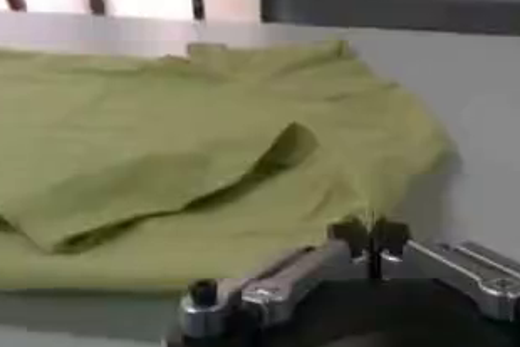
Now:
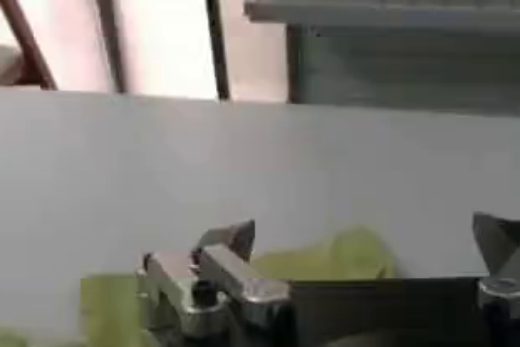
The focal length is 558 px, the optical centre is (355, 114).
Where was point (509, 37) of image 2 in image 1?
[458, 12]
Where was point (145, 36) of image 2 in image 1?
[130, 13]
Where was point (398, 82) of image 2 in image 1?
hidden
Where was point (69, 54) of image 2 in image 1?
hidden
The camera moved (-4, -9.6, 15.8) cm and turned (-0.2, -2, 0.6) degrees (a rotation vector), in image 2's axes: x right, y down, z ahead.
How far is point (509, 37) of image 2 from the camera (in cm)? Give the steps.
In image 1: (458, 12)
Lens distortion: small
With the camera's turn undone = (458, 12) rotated by (0.2, 2, -0.6) degrees = (477, 8)
Parallax in x = 477 - 509 = -32 px
Pixels from centre = 477 - 355 = 122 px
Depth = (focal length * move right - pixels from centre * move ahead) / parallax = (558 * (-4) - 122 * 15.8) / (-32) = (-2232 - 1927.6) / (-32) = -4159.6 / (-32) = 130.0 cm
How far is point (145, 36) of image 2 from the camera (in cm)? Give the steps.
In image 1: (130, 13)
Lens distortion: small
With the camera's turn undone = (130, 13) rotated by (0.2, 2, -0.6) degrees = (151, 15)
Parallax in y = 15 - 36 = -21 px
Pixels from centre = 15 - 114 = -99 px
Depth = (focal length * move down - pixels from centre * move ahead) / parallax = (558 * (-9.6) - (-99) * 15.8) / (-21) = (-5356.8 - (-1564.2)) / (-21) = -3792.6 / (-21) = 180.6 cm
